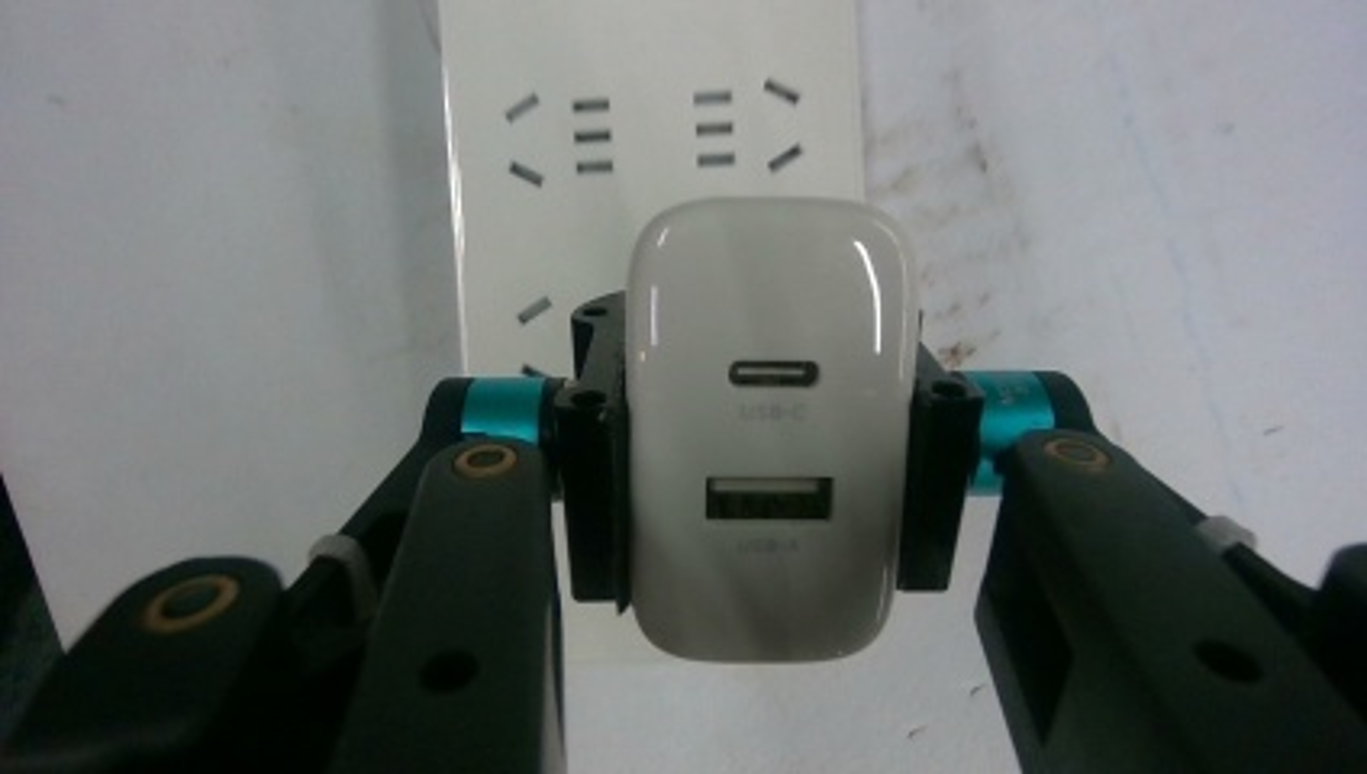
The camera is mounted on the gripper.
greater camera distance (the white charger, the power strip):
power strip
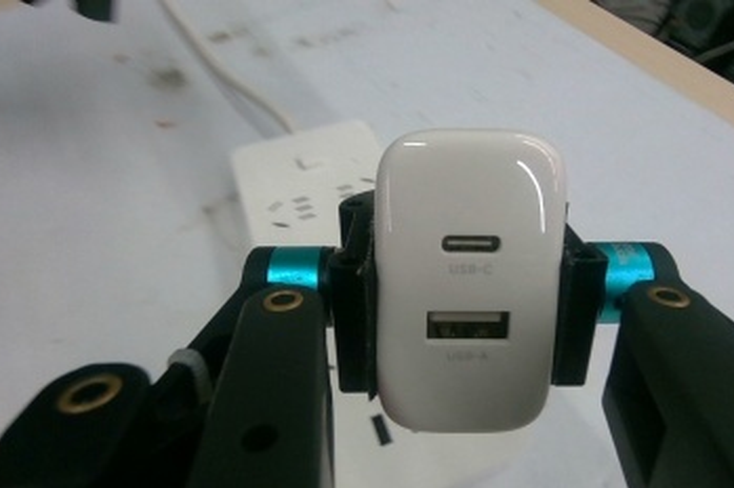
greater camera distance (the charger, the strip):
strip
